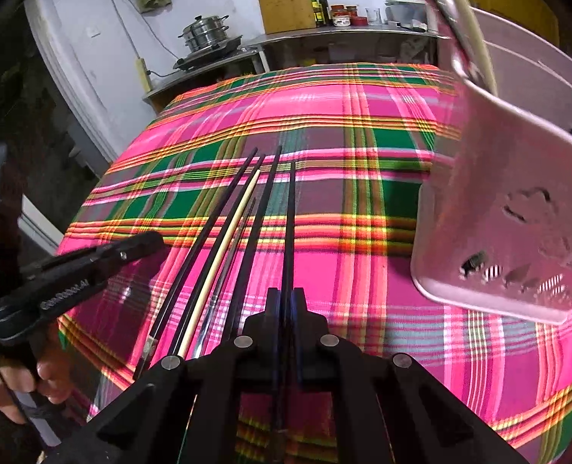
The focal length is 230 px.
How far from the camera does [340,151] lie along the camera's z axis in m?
0.196

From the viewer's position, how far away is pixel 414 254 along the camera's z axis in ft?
0.412

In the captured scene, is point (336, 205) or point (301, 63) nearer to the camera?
point (336, 205)

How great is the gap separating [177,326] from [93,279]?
0.067 m

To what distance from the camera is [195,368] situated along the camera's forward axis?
67 millimetres

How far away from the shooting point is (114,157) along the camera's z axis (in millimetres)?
1034

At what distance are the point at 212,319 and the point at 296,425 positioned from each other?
8.1 centimetres

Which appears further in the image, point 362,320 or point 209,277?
point 209,277

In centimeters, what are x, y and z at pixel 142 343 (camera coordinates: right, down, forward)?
(-10.5, 8.1, 13.4)

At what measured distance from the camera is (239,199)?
0.190 meters

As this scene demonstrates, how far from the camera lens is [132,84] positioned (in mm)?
905

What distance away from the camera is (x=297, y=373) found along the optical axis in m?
0.068

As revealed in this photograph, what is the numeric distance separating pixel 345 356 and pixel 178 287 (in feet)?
0.428

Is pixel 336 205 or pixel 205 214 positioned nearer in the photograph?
pixel 336 205

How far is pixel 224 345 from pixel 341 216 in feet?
0.370

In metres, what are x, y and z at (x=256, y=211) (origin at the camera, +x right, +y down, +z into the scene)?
(-0.023, -0.016, 0.178)

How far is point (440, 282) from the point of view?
104mm

